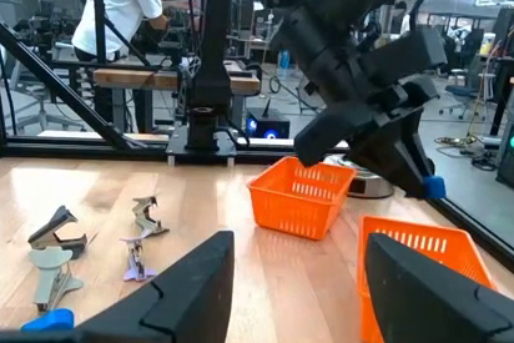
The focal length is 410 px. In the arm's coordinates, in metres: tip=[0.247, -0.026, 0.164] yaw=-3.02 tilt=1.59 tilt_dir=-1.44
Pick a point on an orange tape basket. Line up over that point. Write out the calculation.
Orange tape basket: at (444, 243)
Where the gripper would land: below the picture
Offset right in the picture ≈ 0.186 m
Offset up in the picture ≈ 0.290 m
Picture right, in the arm's axes = (cos(yaw), sin(yaw)) = (cos(-3.02), sin(-3.02)) = (-0.993, -0.121)
Picture up, in the arm's axes = (-sin(yaw), cos(yaw)) = (0.121, -0.993)
Move = offset right · picture right + offset up · picture up = 0.186 · (-0.993, -0.121) + 0.290 · (0.121, -0.993) = (-0.150, -0.310) m
New position = tip + move = (0.247, -0.026) + (-0.150, -0.310) = (0.097, -0.336) m
Distance to move = √((-0.150)² + (-0.310)²) = 0.344 m
Lined up before moving (within 0.02 m)? 0.344 ≥ 0.02, so no
